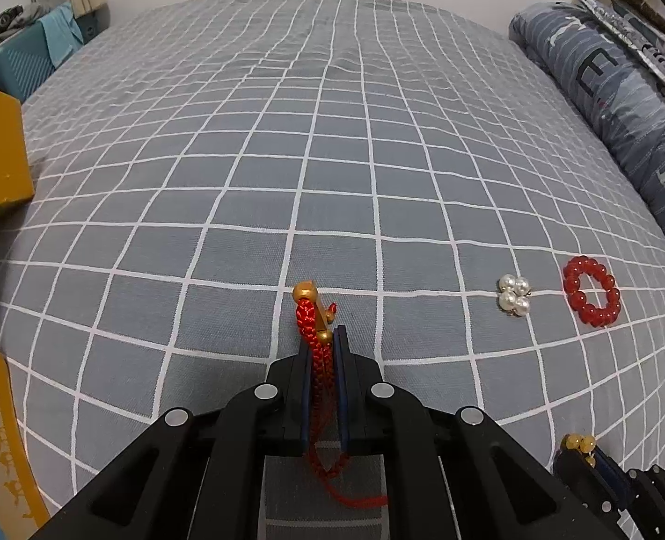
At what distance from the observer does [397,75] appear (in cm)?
33.9

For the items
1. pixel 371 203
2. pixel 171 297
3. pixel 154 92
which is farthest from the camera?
pixel 154 92

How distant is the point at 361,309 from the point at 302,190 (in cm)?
9.0

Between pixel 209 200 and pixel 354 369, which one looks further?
pixel 209 200

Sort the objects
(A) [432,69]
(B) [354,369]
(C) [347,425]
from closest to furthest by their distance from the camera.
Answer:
(C) [347,425] → (B) [354,369] → (A) [432,69]

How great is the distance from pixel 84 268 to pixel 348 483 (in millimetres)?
188

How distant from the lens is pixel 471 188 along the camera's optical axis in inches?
8.18

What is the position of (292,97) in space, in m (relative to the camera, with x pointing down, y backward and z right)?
(-0.183, -0.264, -0.041)

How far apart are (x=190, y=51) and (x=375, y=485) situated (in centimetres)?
63.0

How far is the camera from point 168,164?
18.9 centimetres

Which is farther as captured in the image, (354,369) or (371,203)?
(371,203)

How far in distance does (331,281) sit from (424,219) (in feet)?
0.261

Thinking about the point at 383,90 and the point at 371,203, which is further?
the point at 383,90

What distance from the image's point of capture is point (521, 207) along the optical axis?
8.10 inches

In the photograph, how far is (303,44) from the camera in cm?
39.0

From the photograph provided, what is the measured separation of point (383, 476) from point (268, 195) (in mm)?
168

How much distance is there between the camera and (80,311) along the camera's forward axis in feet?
0.379

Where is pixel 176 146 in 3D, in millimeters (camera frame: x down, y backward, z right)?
(-106, -204, -133)

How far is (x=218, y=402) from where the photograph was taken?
0.108 meters

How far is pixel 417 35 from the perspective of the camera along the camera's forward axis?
1.573 feet

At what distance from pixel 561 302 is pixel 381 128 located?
0.212 m

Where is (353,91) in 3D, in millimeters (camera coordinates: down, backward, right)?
(-206, -286, 25)

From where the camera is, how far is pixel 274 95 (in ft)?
0.874
